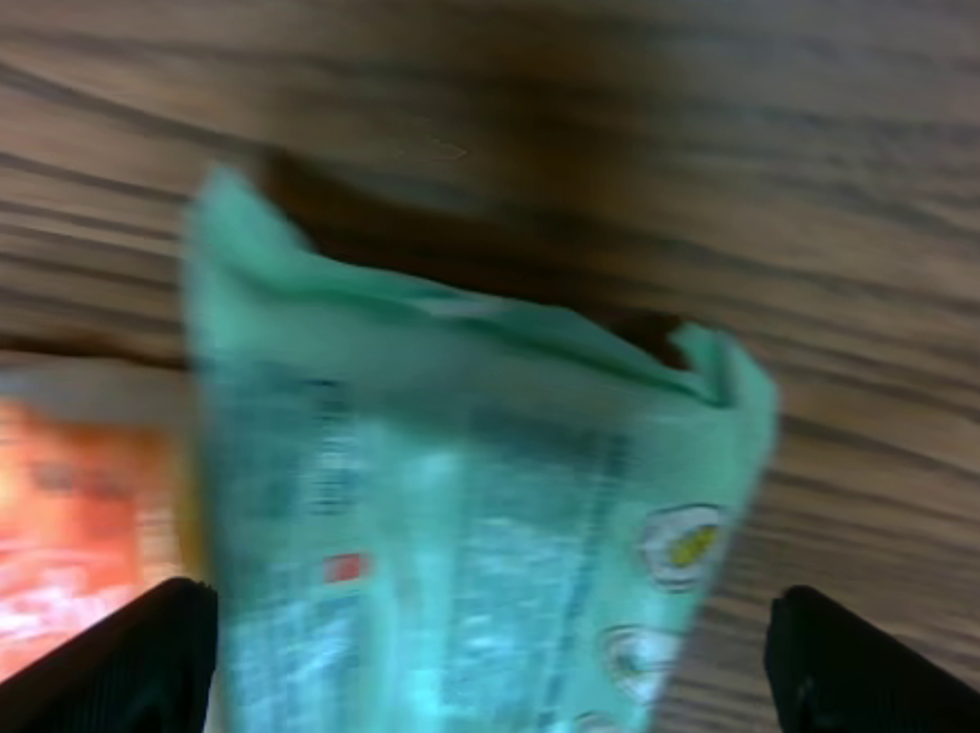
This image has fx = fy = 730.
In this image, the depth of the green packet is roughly 10 centimetres.
